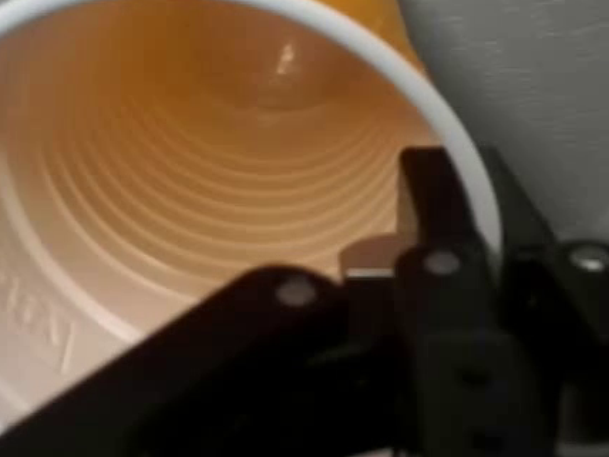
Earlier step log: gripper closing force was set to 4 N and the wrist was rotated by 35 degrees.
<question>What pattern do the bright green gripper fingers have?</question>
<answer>The gripper fingers aren't bright green; they are black or very dark, with no clear pattern.</answer>
<question>Next: the spot at x=46, y=449 or the spot at x=559, y=9, which is closer to the camera?</question>
<answer>spot at x=46, y=449</answer>
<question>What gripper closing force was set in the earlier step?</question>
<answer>The gripper closing force was set to 4 N.</answer>
<question>Is the orange cup @ x=199, y=161 more in the foreground than the spot at x=26, y=194?</question>
<answer>no</answer>
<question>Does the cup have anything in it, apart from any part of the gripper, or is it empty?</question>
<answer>It looks empty</answer>
<question>Distance, the orange cup @ x=199, y=161 to the spot at x=98, y=403? Answer in centimetres. Leave out the unit.</question>
<answer>13.7</answer>
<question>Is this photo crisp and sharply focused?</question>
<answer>No, the photo is rather soft and blurry.</answer>
<question>Estimate the camera's range to the spot at x=485, y=47. Answer in centimetres. Leave out the unit.</question>
<answer>27.3</answer>
